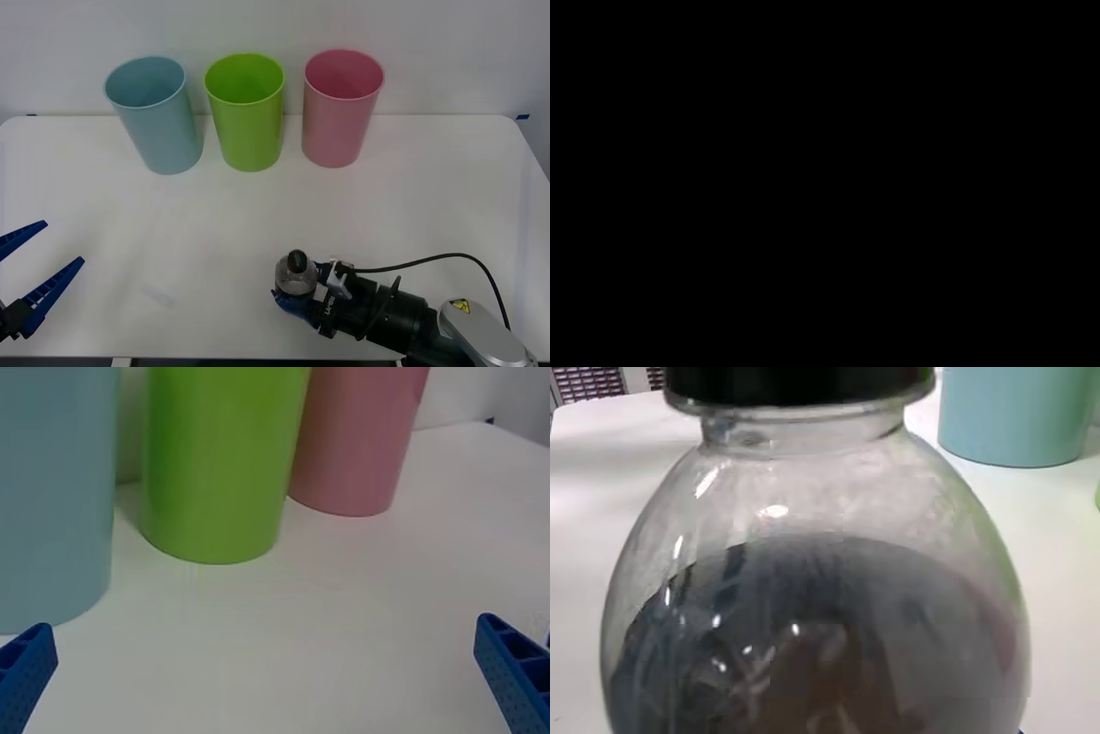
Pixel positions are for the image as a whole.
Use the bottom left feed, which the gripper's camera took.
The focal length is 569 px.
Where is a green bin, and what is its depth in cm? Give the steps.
Location: (222, 436)
Opposite edges: (144, 432), (296, 435)
Apparent size = sqrt((296 - 144)**2 + (435 - 432)**2) = 152 px
Physical size ~ 13.6 cm
Distance from the camera = focal length * physical size / apparent size = 569 * 13.6 / 152 = 50.9 cm
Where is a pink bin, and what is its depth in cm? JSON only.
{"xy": [361, 416], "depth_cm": 59.0}
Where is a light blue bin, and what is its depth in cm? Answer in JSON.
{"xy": [13, 473], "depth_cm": 36.3}
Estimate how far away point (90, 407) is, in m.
0.38
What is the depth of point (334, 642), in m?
0.45
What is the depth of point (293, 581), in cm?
52.1
